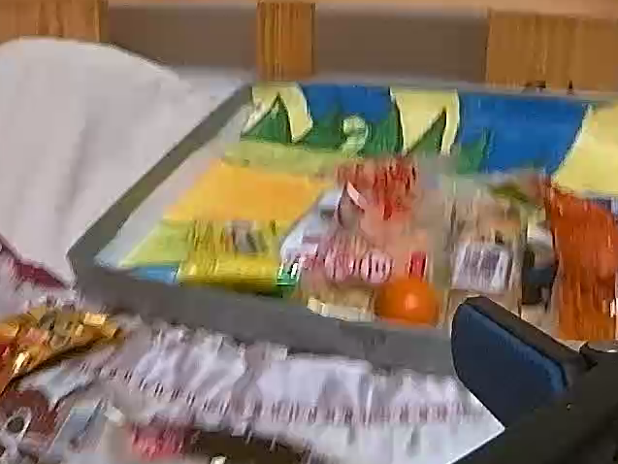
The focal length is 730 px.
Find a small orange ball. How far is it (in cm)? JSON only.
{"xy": [406, 298], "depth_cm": 32.7}
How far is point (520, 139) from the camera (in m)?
0.49
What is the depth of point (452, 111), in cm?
52.3
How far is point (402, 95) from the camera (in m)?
0.55
